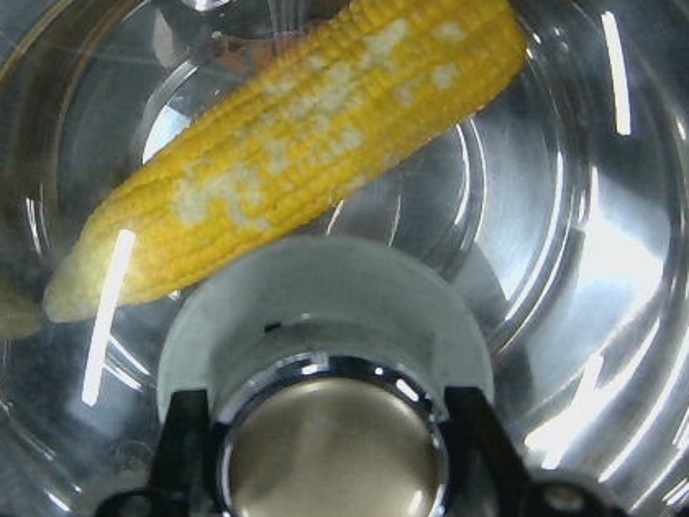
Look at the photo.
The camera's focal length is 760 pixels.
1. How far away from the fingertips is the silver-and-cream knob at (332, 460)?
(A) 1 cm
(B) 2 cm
(B) 2 cm
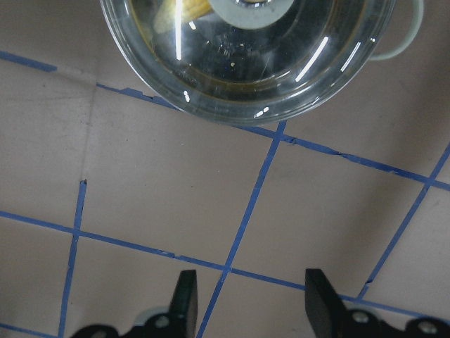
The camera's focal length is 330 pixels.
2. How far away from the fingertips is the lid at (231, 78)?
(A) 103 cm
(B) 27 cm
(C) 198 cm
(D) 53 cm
(B) 27 cm
